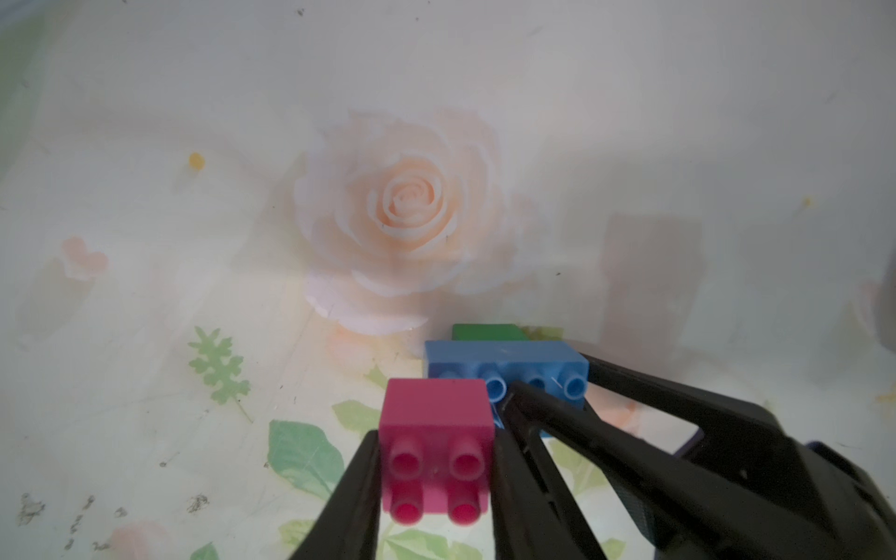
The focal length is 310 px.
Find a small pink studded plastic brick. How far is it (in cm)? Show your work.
Location: (437, 424)
Edges: (381, 451), (491, 451)
Apparent span = 491 - 381 = 110 px
Actual span ~ 3.0 cm
Distance from the camera = focal length * actual span / apparent span = 310 * 3.0 / 110 = 8.5 cm
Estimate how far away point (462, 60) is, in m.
0.14
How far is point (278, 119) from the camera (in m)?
0.13
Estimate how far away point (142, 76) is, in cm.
12.2
